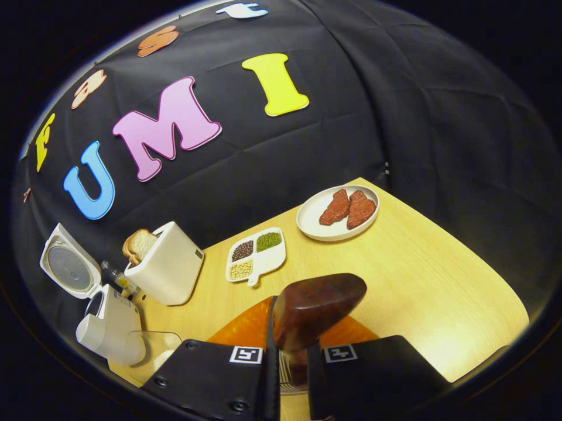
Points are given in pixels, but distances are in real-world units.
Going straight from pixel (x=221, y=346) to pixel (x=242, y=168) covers 24.0 inches.
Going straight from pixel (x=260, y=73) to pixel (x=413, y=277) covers 30.0 inches.
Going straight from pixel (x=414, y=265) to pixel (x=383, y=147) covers 26.8 inches.
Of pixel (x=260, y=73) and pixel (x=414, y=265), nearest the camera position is pixel (x=414, y=265).
